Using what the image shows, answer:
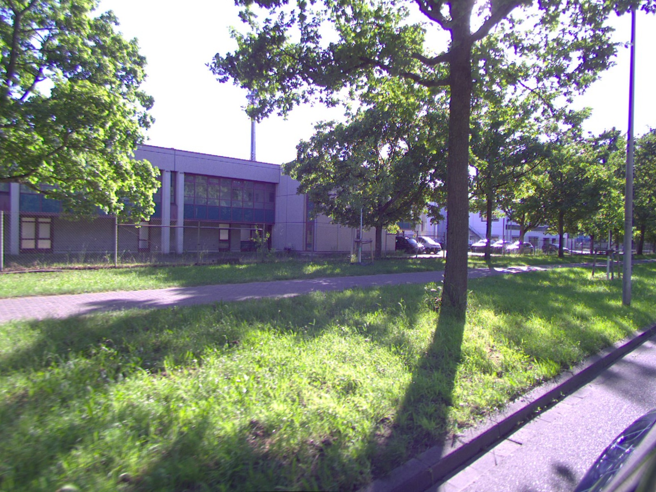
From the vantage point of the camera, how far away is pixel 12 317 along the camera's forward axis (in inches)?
207

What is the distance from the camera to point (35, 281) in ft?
28.2

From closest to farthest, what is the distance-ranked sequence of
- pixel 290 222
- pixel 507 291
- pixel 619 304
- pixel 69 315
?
pixel 69 315
pixel 619 304
pixel 507 291
pixel 290 222

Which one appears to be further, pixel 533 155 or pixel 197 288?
pixel 533 155

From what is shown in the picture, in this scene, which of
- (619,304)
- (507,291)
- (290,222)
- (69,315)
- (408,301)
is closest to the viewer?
(69,315)

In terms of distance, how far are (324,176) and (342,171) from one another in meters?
2.23

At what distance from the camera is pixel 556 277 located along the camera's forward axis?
1526cm

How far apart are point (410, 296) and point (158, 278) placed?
21.1ft

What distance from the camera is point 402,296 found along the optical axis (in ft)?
29.7

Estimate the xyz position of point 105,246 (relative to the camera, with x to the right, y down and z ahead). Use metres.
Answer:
(-17.22, 0.03, 30.24)

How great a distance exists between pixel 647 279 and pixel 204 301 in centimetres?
1611

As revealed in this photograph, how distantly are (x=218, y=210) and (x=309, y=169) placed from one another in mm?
12464

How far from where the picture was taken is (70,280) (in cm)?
884

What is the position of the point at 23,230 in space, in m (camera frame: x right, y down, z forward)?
(-21.27, -1.04, 26.82)

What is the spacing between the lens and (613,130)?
40.8 meters

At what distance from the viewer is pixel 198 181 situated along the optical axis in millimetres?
32804

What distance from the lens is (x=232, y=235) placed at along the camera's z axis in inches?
1481

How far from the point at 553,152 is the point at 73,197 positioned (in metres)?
22.0

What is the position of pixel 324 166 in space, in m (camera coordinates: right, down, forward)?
(-0.25, -4.79, 25.36)

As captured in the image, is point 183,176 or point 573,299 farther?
point 183,176

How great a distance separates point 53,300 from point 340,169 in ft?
58.4

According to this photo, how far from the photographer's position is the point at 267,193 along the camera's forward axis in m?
40.2

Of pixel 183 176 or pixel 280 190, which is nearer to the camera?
pixel 183 176
